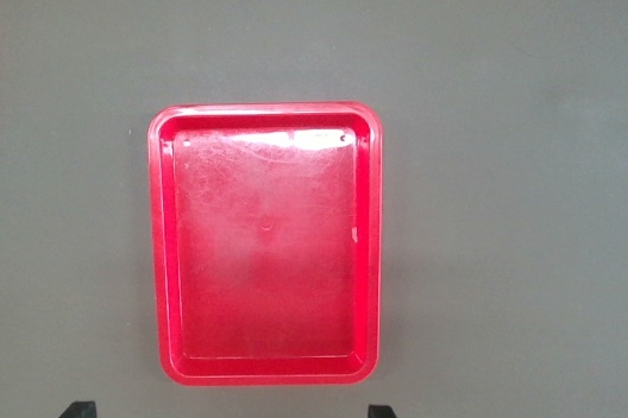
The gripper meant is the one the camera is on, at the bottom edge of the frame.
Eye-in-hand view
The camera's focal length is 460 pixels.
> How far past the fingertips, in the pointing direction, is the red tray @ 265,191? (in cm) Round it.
40cm.
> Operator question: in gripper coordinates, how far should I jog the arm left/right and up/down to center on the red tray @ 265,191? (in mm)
13mm right, 81mm up.
